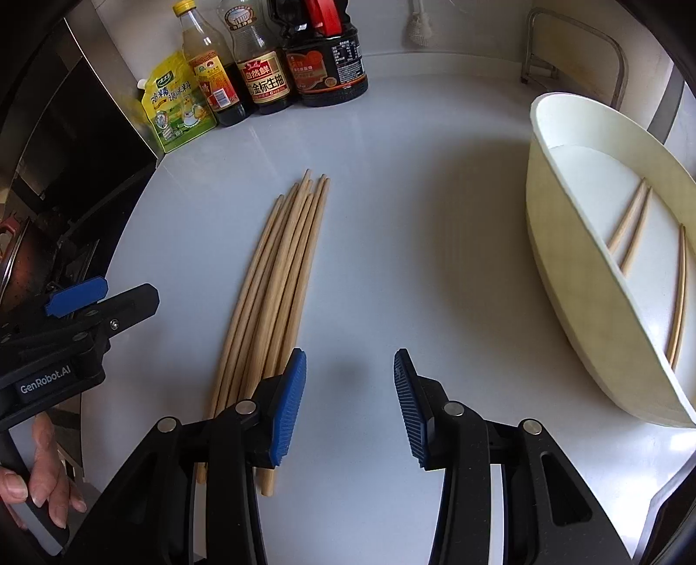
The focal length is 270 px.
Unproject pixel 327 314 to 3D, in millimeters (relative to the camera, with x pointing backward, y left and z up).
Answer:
(-167, 14, -11)

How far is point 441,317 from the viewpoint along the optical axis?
0.15 meters

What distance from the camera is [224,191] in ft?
0.81

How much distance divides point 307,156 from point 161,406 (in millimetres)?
265

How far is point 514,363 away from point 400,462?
8.6 centimetres

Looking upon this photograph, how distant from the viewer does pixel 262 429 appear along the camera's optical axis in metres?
0.07

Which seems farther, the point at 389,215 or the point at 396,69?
the point at 396,69

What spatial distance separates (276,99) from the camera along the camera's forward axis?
29.2 cm

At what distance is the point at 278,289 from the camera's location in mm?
172

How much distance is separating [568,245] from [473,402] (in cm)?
9.6

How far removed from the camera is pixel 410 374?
9.7 centimetres

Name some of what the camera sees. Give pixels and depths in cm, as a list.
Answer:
- cream oval plastic tub (579,304): 9.6 cm
- glossy white counter (392,217): 18.9 cm

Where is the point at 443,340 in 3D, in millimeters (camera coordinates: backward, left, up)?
(-146, -54, -26)

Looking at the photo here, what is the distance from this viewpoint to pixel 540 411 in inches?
4.56

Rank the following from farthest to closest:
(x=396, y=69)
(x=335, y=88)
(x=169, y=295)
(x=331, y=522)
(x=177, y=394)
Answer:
(x=396, y=69) > (x=335, y=88) > (x=169, y=295) > (x=177, y=394) > (x=331, y=522)

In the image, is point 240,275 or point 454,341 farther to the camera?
point 240,275

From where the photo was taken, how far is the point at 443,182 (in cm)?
19.6

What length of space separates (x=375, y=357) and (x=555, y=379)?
0.12 m
